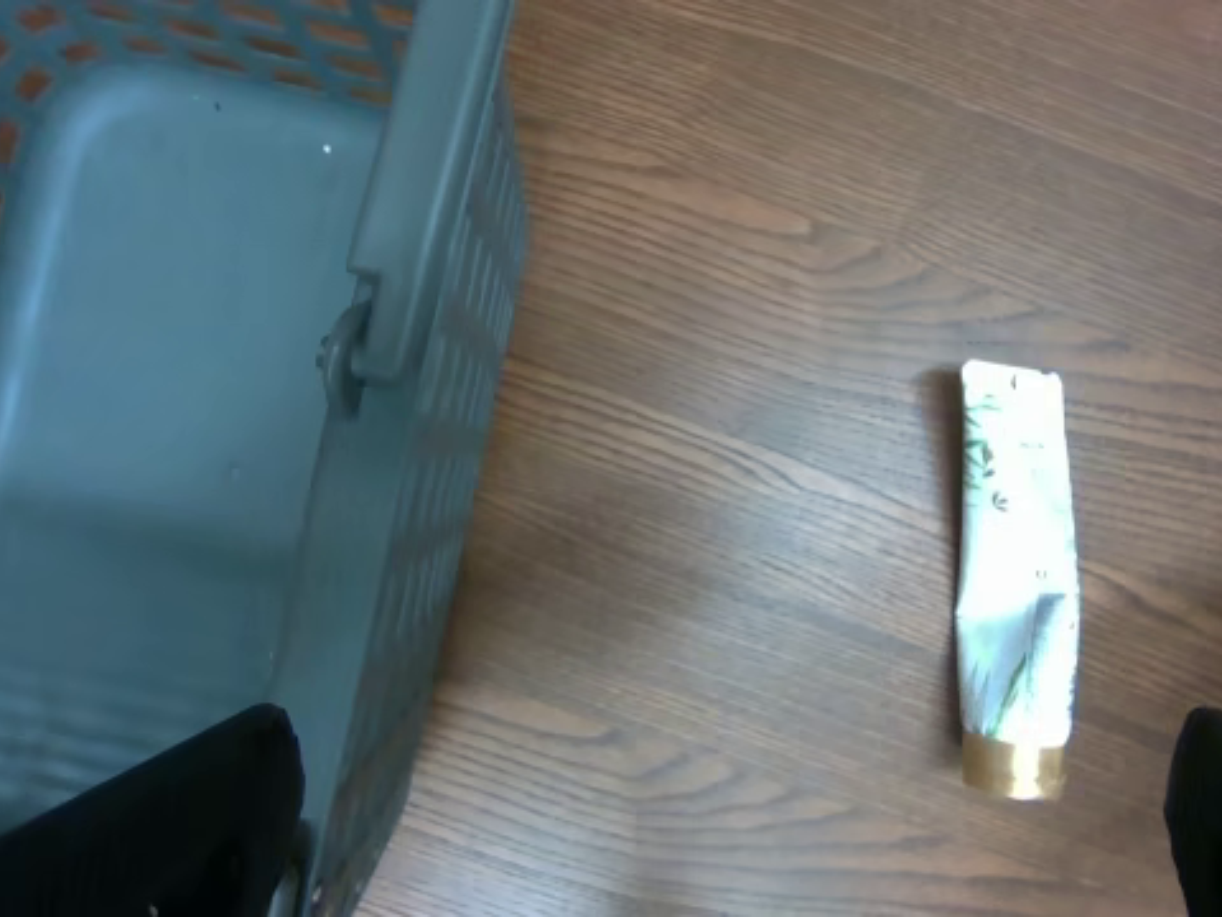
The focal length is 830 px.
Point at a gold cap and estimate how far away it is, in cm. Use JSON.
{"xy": [1014, 773], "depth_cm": 39.0}
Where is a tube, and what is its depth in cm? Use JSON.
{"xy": [1019, 569], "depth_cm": 40.1}
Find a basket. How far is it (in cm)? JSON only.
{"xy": [217, 205], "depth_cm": 40.5}
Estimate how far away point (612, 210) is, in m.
0.432
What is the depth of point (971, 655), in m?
0.419
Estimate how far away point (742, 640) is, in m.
0.430
